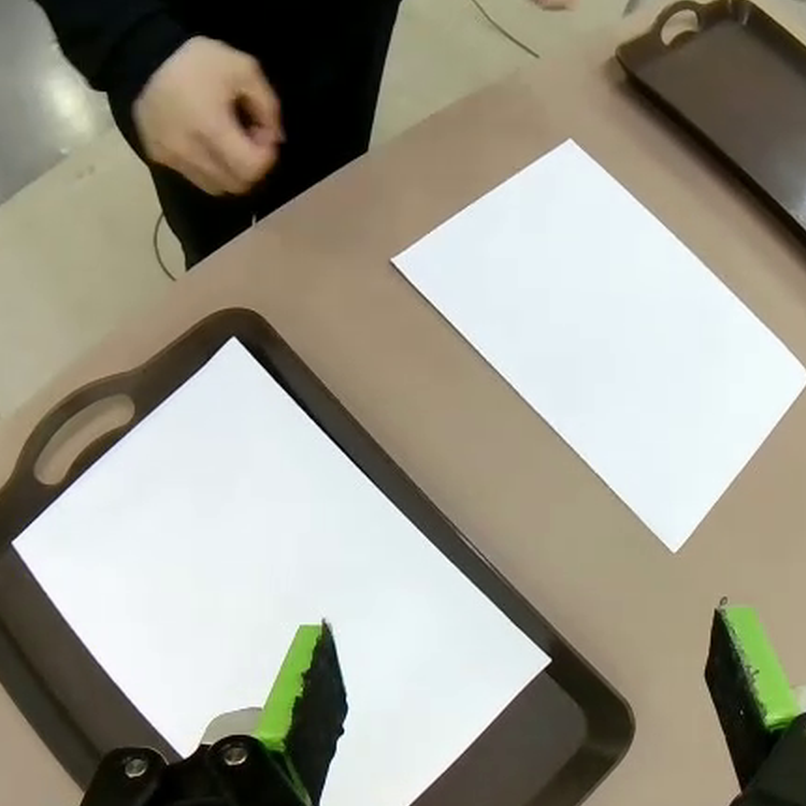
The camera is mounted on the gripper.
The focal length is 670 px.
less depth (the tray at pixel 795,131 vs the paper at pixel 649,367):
paper
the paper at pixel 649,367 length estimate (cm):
29.6
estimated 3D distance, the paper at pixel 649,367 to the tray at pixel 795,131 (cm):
37.2
